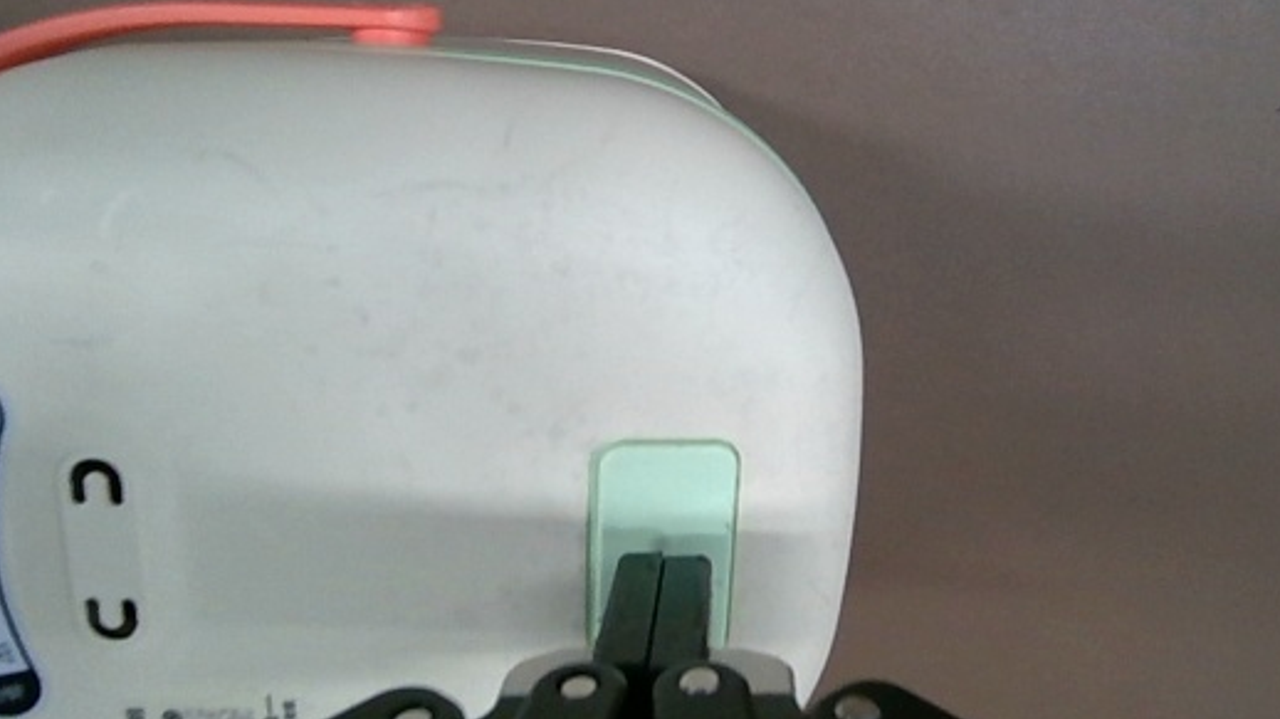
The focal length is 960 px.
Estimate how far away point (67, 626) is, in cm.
16.1
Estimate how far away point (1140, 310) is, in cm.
36.5
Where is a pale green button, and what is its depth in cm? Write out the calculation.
Location: (665, 505)
Endpoints: (589, 538), (735, 541)
Apparent span = √((735 − 589)² + (541 − 538)²) = 146 px
True span ≈ 2.6 cm
Depth = focal length × true span ÷ apparent span = 960 × 2.6 ÷ 146 = 17.1 cm
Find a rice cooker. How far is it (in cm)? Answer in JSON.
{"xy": [379, 406], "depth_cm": 15.5}
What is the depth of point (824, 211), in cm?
34.4
